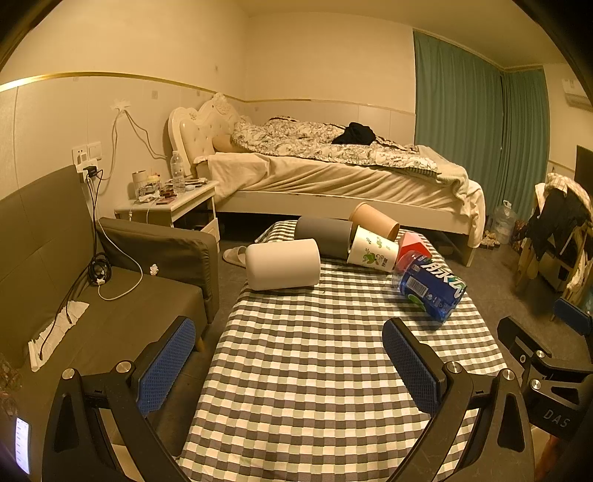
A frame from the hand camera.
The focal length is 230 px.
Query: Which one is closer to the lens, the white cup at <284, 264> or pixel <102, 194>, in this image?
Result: the white cup at <284, 264>
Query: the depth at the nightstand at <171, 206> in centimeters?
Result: 85 cm
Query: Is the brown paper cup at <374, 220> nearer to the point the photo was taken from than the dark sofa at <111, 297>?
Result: yes
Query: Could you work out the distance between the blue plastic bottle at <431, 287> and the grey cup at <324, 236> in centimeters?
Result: 20 cm
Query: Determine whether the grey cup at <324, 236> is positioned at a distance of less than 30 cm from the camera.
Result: no
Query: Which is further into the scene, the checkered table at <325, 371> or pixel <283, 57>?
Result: pixel <283, 57>
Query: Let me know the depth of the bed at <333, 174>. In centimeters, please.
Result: 122 cm
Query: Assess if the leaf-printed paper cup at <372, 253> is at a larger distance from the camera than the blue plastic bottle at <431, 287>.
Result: yes
